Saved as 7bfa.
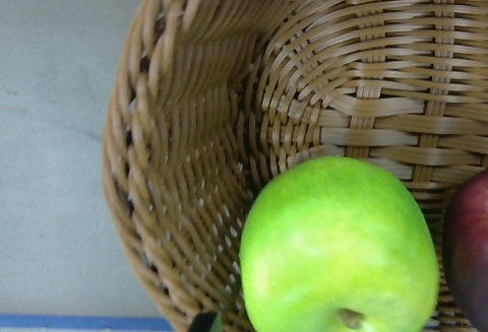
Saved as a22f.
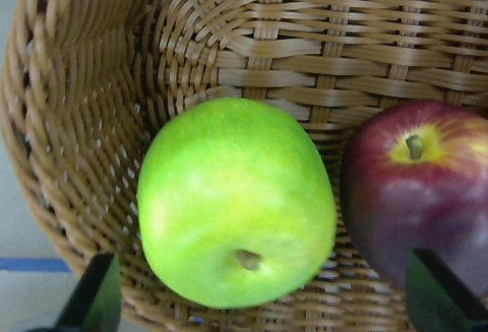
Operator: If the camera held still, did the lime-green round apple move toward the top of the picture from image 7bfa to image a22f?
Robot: yes
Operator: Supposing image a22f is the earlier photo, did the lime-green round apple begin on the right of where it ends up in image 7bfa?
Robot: no
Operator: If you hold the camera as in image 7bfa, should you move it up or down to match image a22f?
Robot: down
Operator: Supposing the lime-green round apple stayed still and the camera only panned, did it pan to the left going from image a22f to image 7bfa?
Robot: yes
